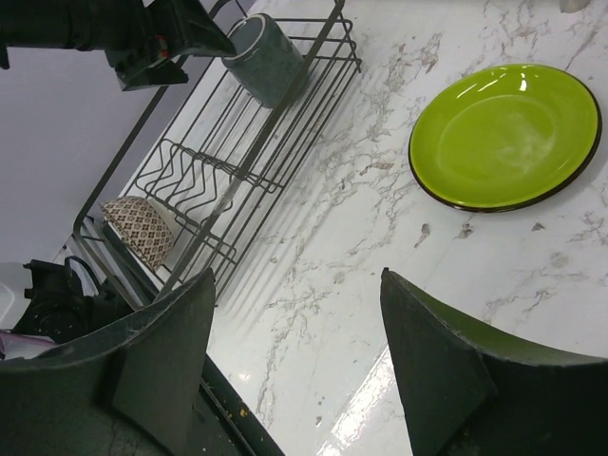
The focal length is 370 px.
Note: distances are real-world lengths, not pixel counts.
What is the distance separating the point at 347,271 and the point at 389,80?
0.816 ft

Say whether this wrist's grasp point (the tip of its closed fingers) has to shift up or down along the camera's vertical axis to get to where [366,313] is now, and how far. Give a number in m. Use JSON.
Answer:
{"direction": "down", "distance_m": 0.062}

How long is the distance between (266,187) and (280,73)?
0.155 meters

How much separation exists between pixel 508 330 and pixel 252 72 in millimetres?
401

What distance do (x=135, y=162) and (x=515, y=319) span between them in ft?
2.341

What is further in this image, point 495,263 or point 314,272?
point 314,272

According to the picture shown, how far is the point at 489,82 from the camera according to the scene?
1.190 feet

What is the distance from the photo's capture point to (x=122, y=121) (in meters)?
0.712

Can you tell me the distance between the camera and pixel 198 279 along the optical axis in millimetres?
130

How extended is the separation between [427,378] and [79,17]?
371 millimetres

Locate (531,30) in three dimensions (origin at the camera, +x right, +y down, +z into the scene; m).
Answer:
(0.240, -0.207, 0.384)

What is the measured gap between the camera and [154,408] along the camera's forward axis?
8.7 centimetres

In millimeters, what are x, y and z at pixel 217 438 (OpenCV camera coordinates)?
(-91, 224, 393)

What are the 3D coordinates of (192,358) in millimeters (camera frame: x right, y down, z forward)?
(-35, 41, 116)

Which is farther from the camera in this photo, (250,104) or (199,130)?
(199,130)

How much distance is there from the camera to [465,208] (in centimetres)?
32.7

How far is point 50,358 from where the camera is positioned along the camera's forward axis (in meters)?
0.069

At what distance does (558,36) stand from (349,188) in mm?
256

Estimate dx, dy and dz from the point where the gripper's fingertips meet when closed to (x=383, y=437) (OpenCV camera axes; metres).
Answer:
(0.070, 0.156, 0.163)

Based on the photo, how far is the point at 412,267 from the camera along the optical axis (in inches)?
13.97

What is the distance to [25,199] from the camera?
66.8cm

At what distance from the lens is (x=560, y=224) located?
0.303 meters

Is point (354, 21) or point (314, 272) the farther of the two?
point (354, 21)

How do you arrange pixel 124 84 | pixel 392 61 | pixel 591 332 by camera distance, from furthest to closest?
pixel 392 61
pixel 124 84
pixel 591 332

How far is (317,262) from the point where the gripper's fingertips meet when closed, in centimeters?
26.7

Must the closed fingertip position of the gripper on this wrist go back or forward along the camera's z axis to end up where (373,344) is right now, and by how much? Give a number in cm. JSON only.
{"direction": "forward", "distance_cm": 19.8}

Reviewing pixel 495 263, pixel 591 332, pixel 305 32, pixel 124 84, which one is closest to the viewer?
pixel 591 332
